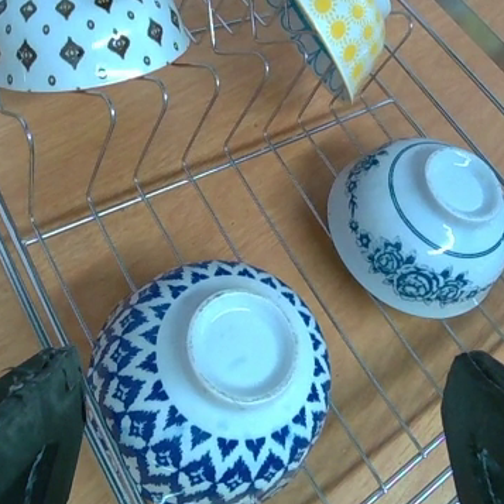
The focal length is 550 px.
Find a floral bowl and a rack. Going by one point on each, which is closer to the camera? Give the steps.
Floral bowl: at (420, 218), depth ≈ 30.2 cm
Rack: at (209, 157), depth ≈ 37.3 cm
Comparison: 30.2 < 37.3
Closer: floral bowl
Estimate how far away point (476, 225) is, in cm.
30.3
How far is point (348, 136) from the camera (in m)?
0.417
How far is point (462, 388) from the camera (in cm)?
8.7
